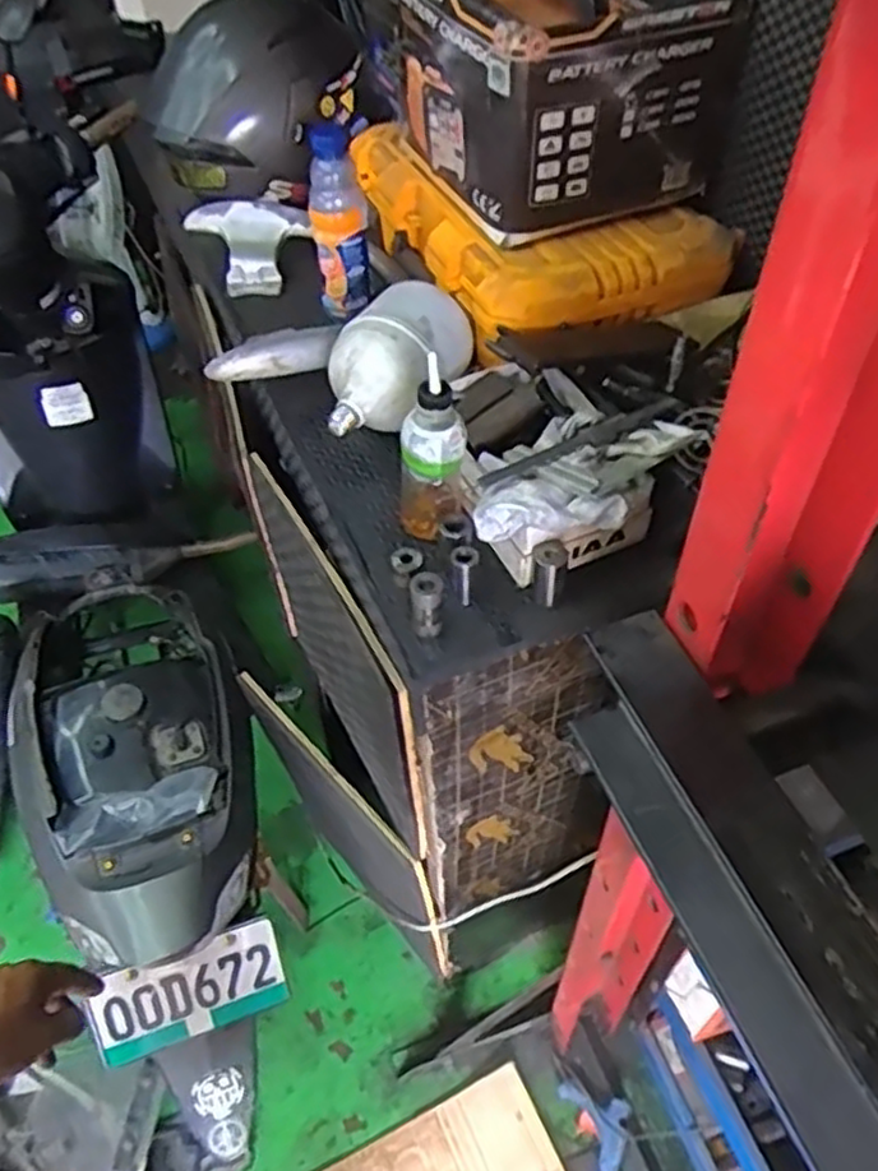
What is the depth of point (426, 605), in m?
0.714
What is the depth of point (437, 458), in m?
0.733
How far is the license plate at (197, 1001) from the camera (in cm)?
105.9
